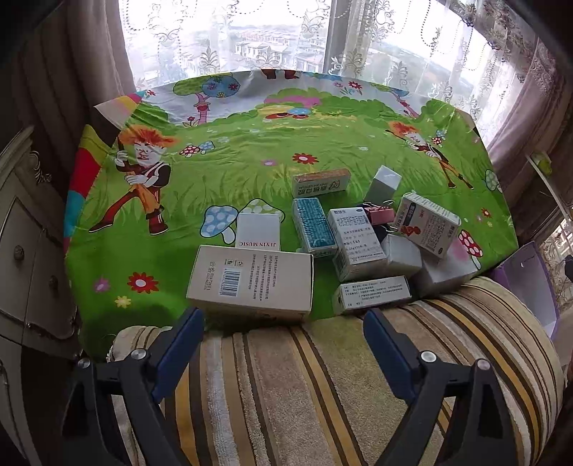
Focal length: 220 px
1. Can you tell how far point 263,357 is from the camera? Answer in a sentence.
The estimated depth of point 263,357 from the camera is 14.0 cm.
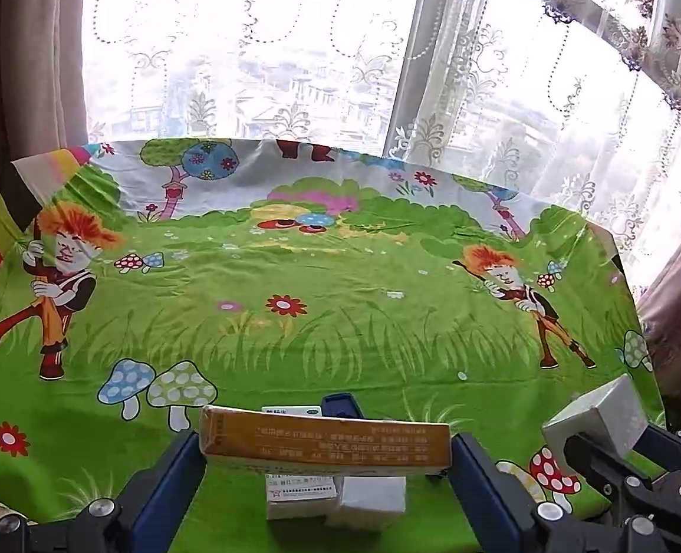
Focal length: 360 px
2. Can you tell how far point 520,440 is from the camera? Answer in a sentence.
The estimated depth of point 520,440 from the camera is 27.6 cm.
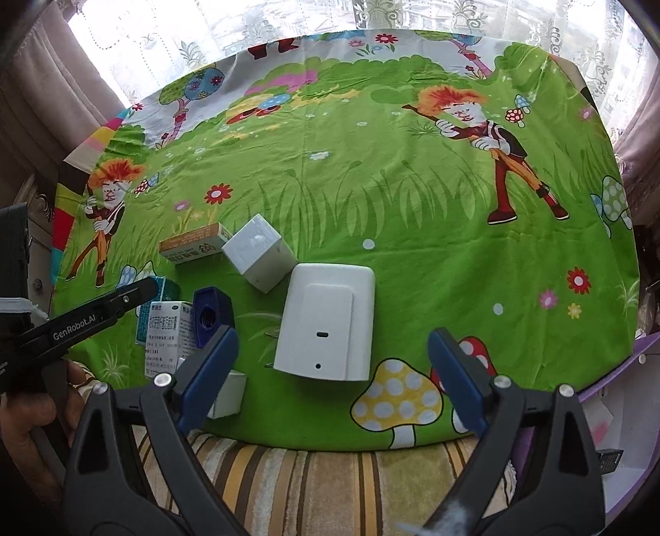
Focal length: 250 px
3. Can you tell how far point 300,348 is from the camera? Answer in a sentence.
The estimated depth of point 300,348 from the camera is 15.0 cm.
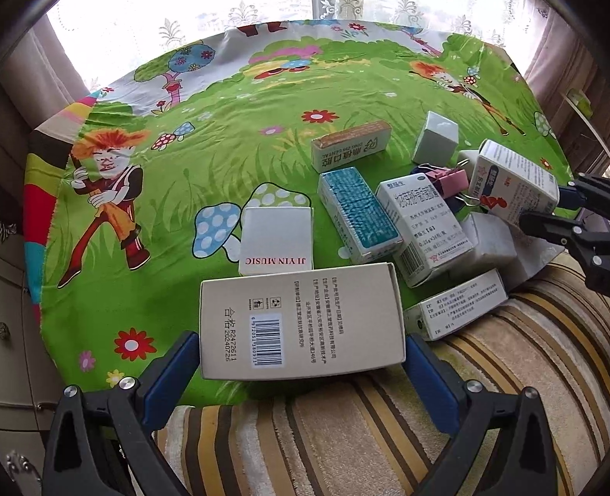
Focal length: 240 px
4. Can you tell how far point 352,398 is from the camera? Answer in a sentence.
The estimated depth of point 352,398 from the camera is 10.2 cm.
